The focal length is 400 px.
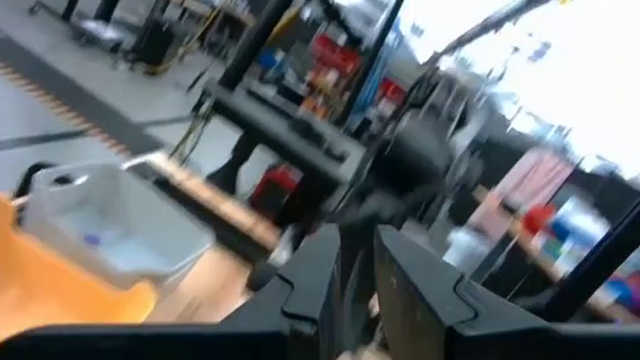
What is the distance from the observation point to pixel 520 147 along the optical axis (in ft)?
11.933

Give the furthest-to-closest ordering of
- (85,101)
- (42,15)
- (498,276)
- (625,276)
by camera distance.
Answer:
(42,15) → (498,276) → (85,101) → (625,276)

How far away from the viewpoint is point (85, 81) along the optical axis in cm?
318.8

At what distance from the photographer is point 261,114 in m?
1.087

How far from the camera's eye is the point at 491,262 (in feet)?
11.116

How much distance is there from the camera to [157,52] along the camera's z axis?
13.775 feet

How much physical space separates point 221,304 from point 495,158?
3652 mm

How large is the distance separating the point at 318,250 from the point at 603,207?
11.428 feet

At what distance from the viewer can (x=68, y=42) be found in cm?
373.0

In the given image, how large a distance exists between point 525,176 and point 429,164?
3500 mm

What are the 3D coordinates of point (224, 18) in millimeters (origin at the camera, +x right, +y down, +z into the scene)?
(-1145, -1945, 4748)

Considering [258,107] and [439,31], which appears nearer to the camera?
[258,107]

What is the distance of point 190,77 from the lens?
16.041ft

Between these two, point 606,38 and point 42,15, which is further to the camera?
point 42,15

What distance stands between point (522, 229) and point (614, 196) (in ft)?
2.942

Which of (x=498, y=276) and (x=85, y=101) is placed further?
(x=498, y=276)

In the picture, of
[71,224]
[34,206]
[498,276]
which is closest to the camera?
[34,206]

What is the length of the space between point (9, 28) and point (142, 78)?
1152 mm

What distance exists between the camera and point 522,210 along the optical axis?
2.849 m

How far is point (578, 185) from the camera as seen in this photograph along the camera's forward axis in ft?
10.240

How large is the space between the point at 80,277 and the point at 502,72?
4.342 metres

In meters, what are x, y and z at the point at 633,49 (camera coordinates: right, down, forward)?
(2.843, -1.185, 3.528)

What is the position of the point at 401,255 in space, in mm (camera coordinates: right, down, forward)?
(17, 16, 85)
